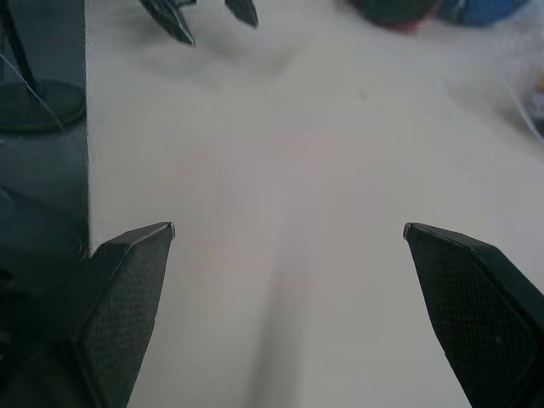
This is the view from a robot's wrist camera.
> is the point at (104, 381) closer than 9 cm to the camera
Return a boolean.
true
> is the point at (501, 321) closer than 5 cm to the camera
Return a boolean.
false
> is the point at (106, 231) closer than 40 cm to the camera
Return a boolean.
true
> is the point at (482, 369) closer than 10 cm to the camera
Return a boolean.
true
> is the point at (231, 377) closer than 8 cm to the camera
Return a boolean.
false
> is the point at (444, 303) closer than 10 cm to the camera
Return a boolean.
true
